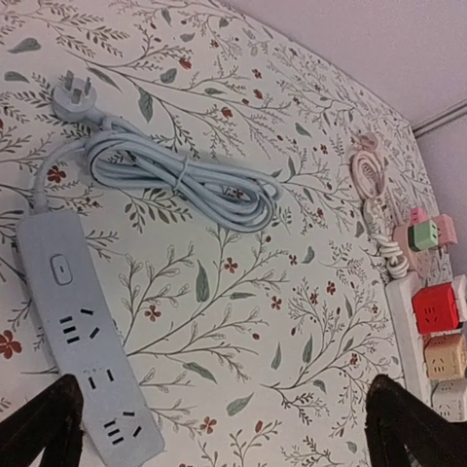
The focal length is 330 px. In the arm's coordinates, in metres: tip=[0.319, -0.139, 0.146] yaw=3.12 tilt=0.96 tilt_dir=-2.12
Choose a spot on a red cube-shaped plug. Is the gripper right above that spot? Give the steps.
Red cube-shaped plug: at (435, 308)
Spot straight below the gripper: (111, 369)
Gap right in the image ≈ 0.425 m
Gap up in the image ≈ 0.051 m
Image right, in the arm's axes = (cos(yaw), sin(yaw)) = (cos(3.12), sin(3.12)) = (-1.000, 0.022)
Image up, in the arm's axes = (-sin(yaw), cos(yaw)) = (-0.022, -1.000)
Move = gap right × image right + gap up × image up = 0.425 × (-1.000, 0.022) + 0.051 × (-0.022, -1.000) = (-0.426, -0.042) m
Goal = tip + move = (0.319, -0.139) + (-0.426, -0.042) = (-0.107, -0.181) m
Length of the move = √((-0.426)² + (-0.042)²) = 0.428 m
Lined up (within 0.02 m)? 0.428 ≥ 0.02, so no
